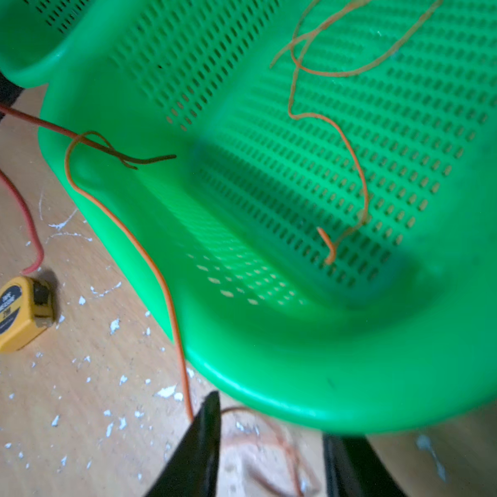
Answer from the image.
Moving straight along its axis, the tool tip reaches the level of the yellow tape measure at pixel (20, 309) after 13.3 cm.
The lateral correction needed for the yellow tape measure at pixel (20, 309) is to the left.
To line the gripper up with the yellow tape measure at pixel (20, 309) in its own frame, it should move 21.3 cm to the left and 6.8 cm down.
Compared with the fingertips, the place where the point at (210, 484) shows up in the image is lower.
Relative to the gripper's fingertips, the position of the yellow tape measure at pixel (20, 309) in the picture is higher.
